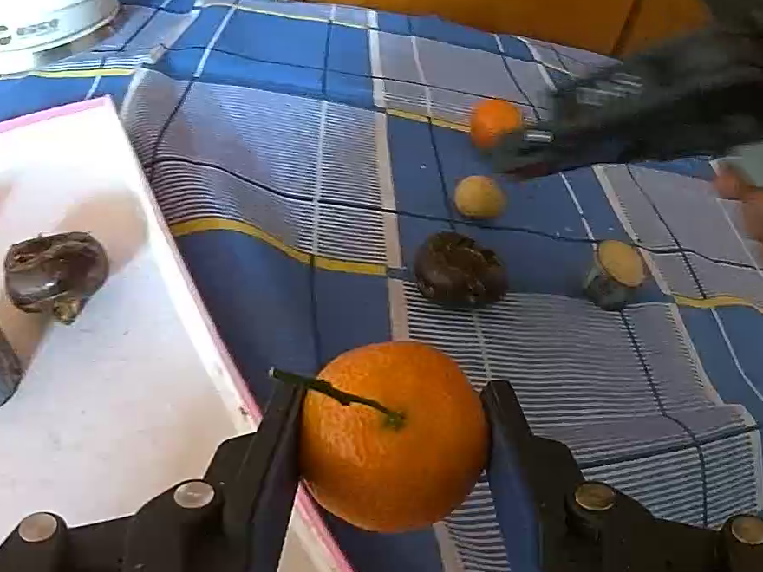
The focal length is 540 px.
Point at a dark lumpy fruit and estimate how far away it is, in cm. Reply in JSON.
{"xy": [461, 267], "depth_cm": 24.1}
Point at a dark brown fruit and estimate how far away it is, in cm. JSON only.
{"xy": [55, 267], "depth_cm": 17.6}
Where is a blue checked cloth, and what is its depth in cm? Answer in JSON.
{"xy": [309, 135], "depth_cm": 33.0}
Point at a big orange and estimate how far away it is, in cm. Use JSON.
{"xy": [394, 436], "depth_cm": 9.2}
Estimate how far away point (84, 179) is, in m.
0.25
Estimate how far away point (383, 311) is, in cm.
24.3
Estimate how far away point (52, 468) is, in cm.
15.2
